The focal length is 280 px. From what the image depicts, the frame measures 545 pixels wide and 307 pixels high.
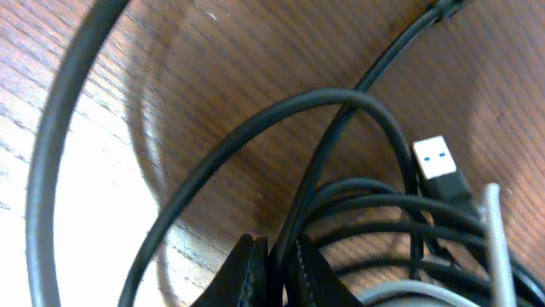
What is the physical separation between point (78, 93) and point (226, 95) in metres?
0.041

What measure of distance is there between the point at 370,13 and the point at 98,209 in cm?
10.6

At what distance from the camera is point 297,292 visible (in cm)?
6.6

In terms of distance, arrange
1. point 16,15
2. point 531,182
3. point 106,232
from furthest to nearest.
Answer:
point 531,182, point 106,232, point 16,15

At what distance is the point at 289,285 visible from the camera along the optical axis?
74 millimetres

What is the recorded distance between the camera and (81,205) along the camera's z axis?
85 mm

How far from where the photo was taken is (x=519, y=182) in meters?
0.125

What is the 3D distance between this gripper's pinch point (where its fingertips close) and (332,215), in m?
0.027

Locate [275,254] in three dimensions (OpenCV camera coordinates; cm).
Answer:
(0.0, 3.3, 9.0)

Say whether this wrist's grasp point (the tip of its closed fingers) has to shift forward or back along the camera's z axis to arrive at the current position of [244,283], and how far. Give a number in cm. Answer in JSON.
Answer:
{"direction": "back", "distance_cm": 3.1}

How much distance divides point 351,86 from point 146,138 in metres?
0.068

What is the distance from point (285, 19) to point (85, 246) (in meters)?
0.096

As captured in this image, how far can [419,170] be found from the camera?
0.338 feet

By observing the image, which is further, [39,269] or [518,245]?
[518,245]

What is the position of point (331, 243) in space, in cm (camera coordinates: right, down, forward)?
(2.2, 3.5, 10.7)

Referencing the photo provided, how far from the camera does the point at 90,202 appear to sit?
0.086 metres

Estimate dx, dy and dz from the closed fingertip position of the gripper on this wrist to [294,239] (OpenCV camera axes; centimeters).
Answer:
(0.7, -0.6, -0.6)

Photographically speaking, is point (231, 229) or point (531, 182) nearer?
point (231, 229)

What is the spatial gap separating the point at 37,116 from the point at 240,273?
7.0 cm

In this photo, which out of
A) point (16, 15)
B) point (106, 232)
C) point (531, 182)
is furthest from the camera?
point (531, 182)

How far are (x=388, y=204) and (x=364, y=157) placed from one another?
0.020m

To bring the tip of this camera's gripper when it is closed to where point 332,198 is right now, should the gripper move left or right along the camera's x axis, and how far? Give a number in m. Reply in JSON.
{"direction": "right", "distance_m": 0.022}

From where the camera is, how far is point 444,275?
11.6cm

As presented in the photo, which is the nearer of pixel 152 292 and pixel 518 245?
pixel 152 292

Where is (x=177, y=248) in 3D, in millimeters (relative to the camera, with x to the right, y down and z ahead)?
(-34, 33, 97)

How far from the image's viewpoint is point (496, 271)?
0.349 feet

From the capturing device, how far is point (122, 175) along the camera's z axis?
0.085 m
